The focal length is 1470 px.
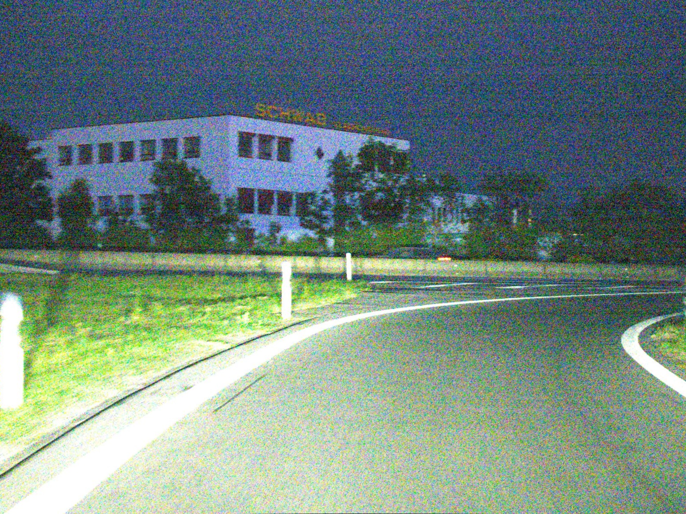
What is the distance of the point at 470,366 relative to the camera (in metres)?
18.5

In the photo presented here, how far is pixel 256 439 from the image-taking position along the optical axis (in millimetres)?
11036

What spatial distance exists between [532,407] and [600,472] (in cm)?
389

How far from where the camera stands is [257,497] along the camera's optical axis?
8.66 m

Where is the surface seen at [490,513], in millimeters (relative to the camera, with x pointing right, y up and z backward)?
(841, -1454, -8368)

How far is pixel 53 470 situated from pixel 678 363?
12.9 m

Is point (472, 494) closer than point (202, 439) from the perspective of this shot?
Yes

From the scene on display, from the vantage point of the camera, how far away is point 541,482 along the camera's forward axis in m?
9.69

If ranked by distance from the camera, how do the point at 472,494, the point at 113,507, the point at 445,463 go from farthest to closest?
the point at 445,463, the point at 472,494, the point at 113,507

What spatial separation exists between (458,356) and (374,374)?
3334 mm

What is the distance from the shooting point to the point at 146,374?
627 inches

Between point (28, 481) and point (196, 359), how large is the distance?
30.9 ft

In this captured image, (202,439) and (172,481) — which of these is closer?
(172,481)

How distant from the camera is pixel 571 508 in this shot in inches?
342

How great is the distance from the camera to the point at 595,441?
1165 centimetres

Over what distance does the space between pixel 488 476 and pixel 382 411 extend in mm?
3414

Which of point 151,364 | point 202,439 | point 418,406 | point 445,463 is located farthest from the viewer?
point 151,364

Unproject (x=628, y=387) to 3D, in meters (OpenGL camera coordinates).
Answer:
(3.19, -1.45, -16.41)

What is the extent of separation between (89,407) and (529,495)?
17.0 ft

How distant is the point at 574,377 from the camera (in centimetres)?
1756

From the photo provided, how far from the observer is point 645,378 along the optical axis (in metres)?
17.8

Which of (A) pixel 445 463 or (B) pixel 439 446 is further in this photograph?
(B) pixel 439 446

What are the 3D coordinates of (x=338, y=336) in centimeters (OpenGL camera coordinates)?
(-8, -121, -2237)
